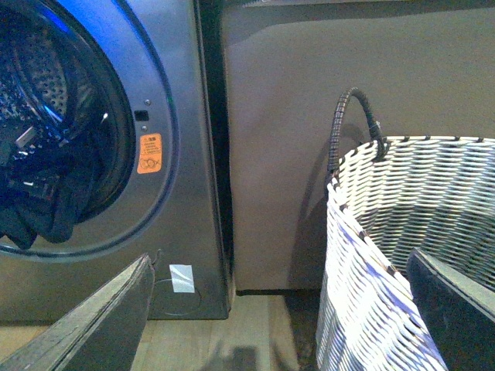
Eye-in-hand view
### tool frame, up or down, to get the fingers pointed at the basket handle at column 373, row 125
down

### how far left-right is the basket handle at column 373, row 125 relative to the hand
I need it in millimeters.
right by 158 mm

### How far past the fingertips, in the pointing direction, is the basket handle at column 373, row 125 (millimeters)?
roughly 320 mm

